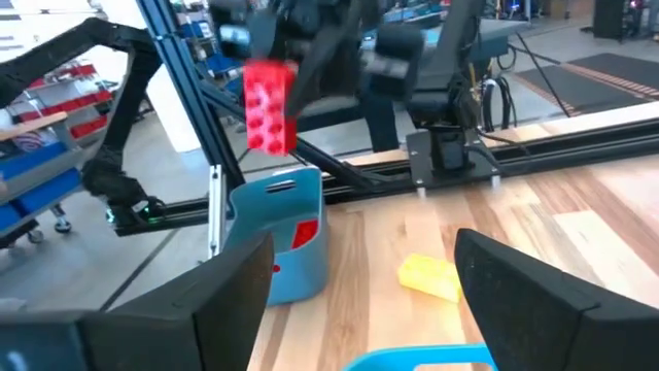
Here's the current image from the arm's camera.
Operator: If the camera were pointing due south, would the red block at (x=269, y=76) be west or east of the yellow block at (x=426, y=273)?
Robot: East
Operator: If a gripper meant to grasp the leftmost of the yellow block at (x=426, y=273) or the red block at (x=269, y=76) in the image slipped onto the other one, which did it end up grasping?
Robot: The yellow block
